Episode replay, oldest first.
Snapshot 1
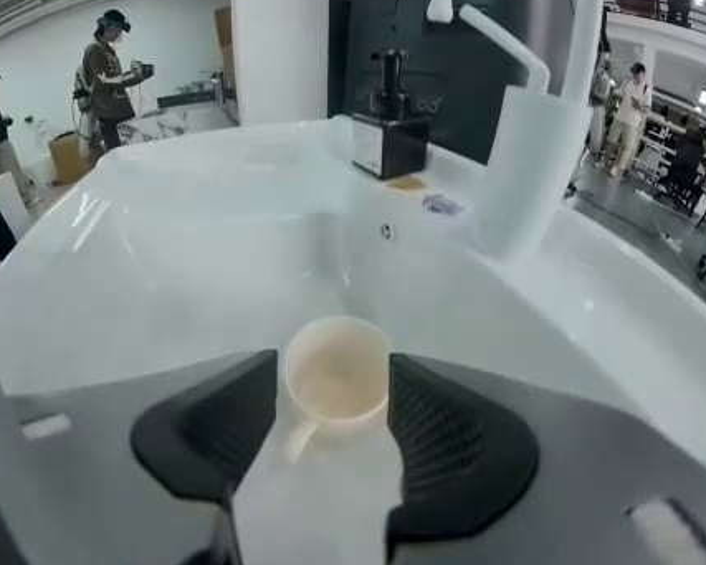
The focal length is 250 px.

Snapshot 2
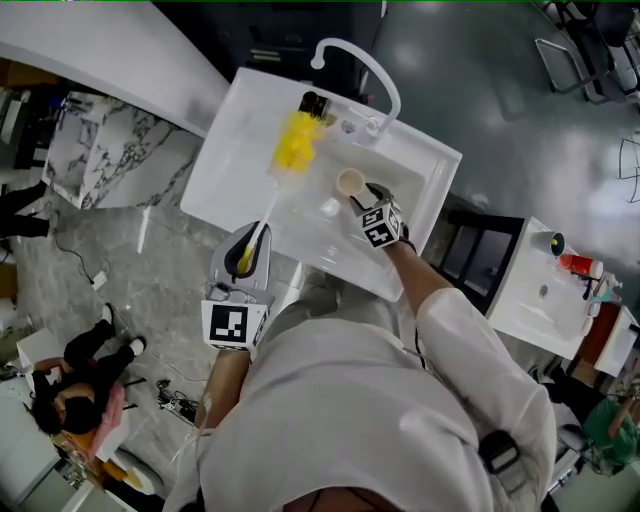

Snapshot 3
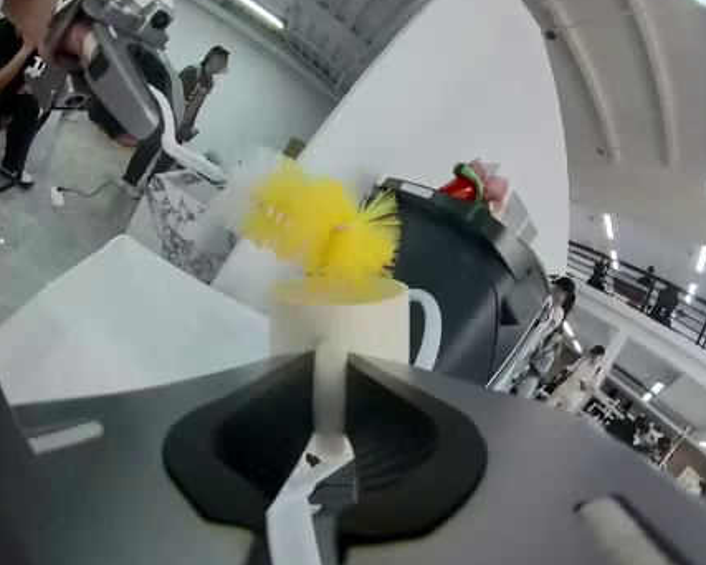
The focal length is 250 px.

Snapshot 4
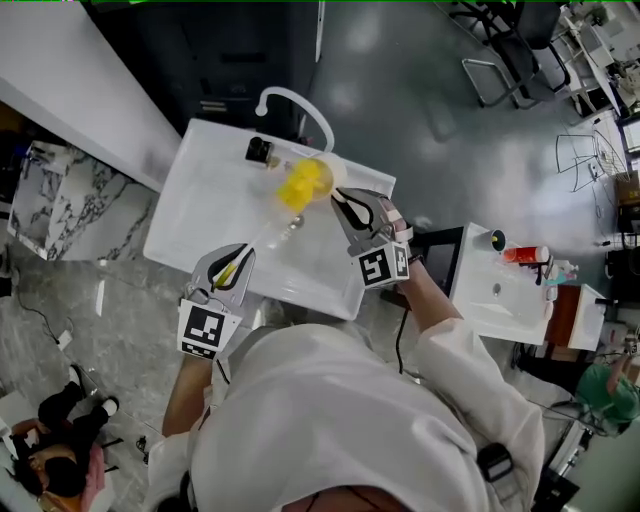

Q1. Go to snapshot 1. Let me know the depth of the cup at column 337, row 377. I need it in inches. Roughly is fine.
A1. about 10 in

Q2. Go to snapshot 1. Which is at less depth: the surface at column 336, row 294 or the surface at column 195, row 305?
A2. the surface at column 195, row 305

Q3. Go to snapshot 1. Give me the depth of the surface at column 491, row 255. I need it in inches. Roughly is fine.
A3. about 7 in

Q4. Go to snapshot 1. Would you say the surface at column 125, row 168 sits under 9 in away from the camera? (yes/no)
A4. no

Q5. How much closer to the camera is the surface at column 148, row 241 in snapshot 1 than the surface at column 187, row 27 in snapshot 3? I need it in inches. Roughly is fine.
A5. 70 in

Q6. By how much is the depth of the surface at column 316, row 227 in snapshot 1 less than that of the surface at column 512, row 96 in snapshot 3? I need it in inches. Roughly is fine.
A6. 47 in

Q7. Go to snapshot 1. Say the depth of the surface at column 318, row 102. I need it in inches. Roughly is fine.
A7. about 23 in

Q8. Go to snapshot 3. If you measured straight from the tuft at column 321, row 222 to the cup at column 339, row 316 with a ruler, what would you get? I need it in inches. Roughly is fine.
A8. about 2 in

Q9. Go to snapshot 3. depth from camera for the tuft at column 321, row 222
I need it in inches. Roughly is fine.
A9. about 5 in

